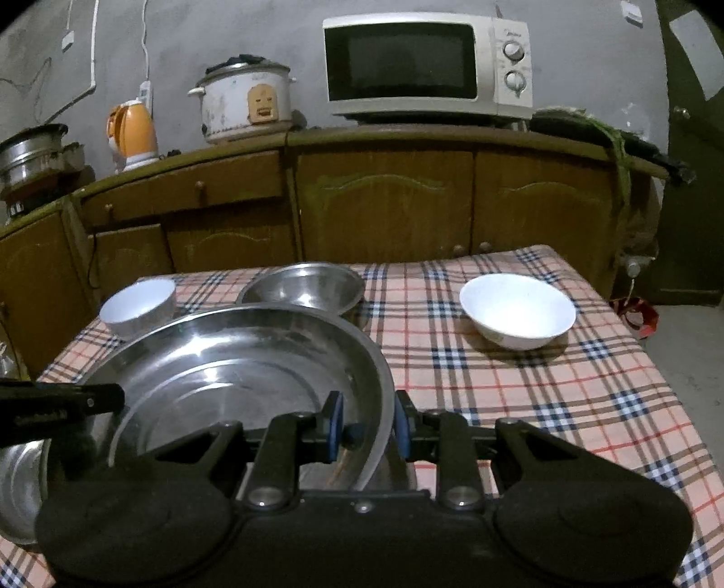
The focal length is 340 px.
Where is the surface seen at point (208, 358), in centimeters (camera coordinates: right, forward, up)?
(-10.4, 21.0, -2.7)

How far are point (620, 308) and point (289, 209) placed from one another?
1.03 metres

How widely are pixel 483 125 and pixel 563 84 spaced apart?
57.2cm

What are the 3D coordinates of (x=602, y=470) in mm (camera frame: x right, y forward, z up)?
(52, 54, -33)

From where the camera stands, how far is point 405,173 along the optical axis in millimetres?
630

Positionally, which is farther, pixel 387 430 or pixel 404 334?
pixel 404 334

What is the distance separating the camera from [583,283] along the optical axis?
1.605 ft

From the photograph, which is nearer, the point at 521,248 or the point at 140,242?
the point at 521,248

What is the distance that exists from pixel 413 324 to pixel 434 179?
352mm

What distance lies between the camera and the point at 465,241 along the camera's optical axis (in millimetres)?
685

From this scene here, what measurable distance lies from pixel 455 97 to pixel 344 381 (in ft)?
2.25

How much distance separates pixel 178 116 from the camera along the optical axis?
1.01m

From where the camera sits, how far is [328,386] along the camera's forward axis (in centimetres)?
18.1

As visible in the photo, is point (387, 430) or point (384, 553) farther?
point (387, 430)

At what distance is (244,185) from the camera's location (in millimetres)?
660

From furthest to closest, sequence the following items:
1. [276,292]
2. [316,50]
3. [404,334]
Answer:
1. [316,50]
2. [276,292]
3. [404,334]

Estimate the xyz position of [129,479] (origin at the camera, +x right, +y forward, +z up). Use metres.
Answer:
(-0.048, 0.051, -0.033)

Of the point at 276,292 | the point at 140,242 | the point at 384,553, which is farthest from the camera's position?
the point at 140,242

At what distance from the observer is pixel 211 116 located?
72.7 cm

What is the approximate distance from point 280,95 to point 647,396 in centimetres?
101.5

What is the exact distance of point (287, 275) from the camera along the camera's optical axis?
1.606ft

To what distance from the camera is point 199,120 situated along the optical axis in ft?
3.36

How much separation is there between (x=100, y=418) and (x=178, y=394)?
5.6 centimetres
